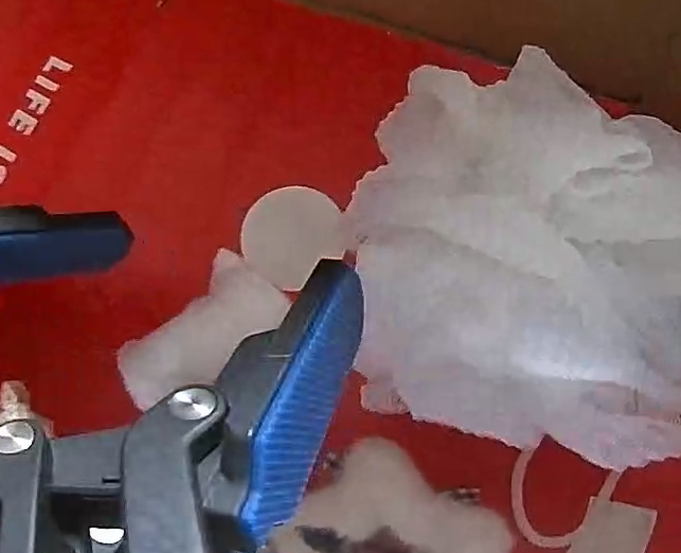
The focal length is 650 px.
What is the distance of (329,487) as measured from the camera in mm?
165

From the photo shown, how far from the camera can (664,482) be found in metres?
0.161

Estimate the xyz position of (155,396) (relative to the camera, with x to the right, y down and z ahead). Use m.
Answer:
(-0.047, 0.031, 0.159)

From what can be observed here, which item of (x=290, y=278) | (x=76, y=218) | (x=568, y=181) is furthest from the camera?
(x=290, y=278)

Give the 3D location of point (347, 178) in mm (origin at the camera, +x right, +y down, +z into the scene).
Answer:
(2, -29, 198)

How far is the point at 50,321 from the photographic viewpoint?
0.200 meters

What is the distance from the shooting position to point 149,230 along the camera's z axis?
0.665 ft

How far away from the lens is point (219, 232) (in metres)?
0.199

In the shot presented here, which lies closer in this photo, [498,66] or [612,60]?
[612,60]

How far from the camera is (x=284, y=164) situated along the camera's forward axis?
0.661 ft

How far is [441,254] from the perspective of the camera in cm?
12.6

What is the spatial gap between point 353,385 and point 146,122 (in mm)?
110

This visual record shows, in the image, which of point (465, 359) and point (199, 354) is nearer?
point (465, 359)

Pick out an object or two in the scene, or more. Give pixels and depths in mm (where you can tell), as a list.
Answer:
- white mesh puff (529, 257)
- small white roll (200, 341): 164 mm

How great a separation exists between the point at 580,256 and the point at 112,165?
15.9 cm

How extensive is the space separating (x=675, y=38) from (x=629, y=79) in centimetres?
2.6

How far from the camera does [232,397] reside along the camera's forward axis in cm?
9.2
